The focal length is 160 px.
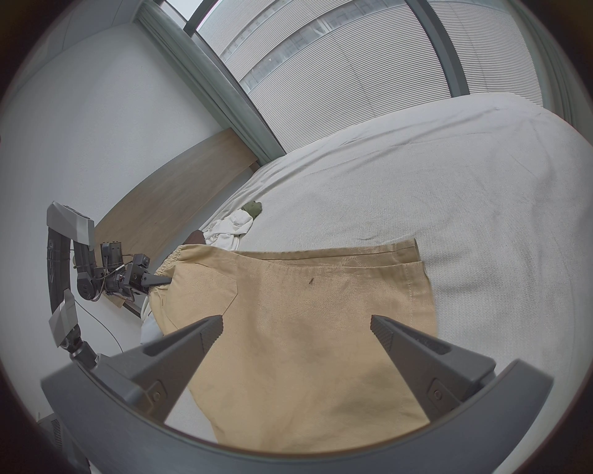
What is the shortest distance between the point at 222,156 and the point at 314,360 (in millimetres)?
1365

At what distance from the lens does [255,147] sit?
1.246 metres

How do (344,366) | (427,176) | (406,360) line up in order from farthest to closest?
(427,176) > (344,366) > (406,360)

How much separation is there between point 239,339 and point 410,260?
0.222 metres

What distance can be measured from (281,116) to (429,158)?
4.005 ft

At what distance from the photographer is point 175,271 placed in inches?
10.39

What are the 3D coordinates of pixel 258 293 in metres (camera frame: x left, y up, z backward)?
(0.054, -0.079, -0.222)

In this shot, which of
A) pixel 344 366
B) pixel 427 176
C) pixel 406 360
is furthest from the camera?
pixel 427 176

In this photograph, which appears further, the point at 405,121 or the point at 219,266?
the point at 405,121

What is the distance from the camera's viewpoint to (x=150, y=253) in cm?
71.3

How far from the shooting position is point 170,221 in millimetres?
813

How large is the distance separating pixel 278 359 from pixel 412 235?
0.679ft

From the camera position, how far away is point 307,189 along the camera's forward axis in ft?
1.433

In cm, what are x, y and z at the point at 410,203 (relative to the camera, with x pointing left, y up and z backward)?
(-16.7, 5.1, -20.2)

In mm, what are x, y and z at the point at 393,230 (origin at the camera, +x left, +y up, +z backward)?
(-126, 10, -190)

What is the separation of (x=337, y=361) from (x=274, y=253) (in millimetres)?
182

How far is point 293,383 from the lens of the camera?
12.2 centimetres

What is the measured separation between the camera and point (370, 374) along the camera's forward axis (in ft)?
0.329

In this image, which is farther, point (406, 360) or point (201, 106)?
point (201, 106)

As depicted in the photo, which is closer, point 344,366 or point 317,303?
point 344,366

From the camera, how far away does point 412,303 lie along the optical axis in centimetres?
12.0

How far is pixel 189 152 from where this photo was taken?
3.018 feet

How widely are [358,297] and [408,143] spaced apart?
1.314ft
